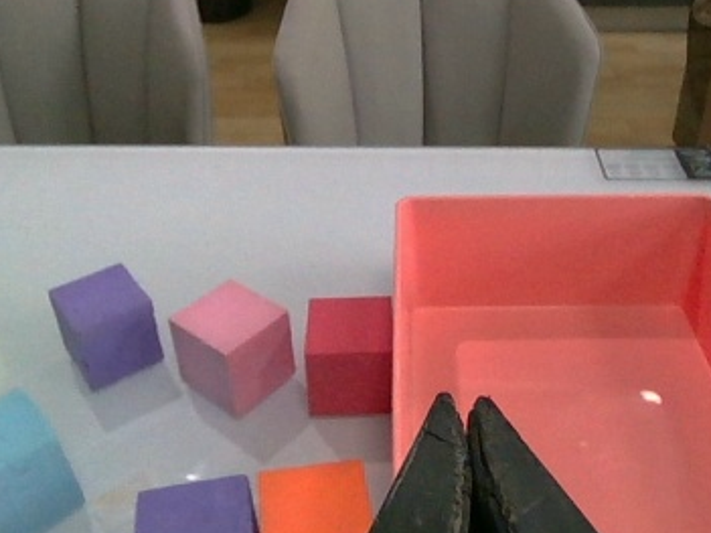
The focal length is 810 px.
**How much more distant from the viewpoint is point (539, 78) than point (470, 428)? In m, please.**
Around 1.046 m deeper.

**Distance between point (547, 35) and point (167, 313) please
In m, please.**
~0.696 m

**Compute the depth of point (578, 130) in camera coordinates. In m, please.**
Depth: 1.138 m.

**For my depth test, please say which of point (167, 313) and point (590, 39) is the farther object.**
Point (590, 39) is the farther one.

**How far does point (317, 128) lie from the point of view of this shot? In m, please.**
Somewhere near 1.176 m.

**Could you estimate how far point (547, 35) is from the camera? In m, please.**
About 1.100 m from the camera.

